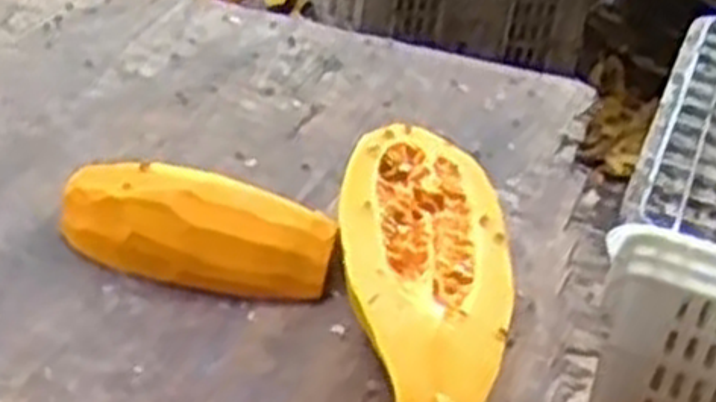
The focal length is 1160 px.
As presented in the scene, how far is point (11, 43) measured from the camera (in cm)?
107.3

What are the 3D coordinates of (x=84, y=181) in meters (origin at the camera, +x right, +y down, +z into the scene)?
(-0.196, -0.014, 0.824)

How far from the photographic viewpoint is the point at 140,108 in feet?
3.19

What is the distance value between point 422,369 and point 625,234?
0.30 m

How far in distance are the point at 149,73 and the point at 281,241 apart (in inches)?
12.35

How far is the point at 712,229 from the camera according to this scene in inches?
39.09

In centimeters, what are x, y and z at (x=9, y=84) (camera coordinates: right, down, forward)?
(-30.7, -10.3, 100.8)

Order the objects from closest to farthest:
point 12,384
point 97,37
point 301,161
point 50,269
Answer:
point 12,384 → point 50,269 → point 301,161 → point 97,37

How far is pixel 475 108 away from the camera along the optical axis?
101.9 cm

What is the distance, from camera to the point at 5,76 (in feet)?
3.33

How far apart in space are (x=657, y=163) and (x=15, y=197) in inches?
22.00

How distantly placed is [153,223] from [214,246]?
4.5cm

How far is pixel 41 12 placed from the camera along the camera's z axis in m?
1.14

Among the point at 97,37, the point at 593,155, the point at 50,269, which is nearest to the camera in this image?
the point at 50,269

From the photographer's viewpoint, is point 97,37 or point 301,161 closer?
point 301,161

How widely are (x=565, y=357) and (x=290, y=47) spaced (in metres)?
0.45

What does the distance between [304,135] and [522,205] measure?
19.5cm

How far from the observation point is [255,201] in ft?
2.64

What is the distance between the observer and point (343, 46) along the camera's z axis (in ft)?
3.60

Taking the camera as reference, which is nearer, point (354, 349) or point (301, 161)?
point (354, 349)

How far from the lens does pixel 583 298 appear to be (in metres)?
0.82

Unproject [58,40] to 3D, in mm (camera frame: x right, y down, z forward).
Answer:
(-282, -152, 1082)

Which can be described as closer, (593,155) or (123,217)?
(123,217)
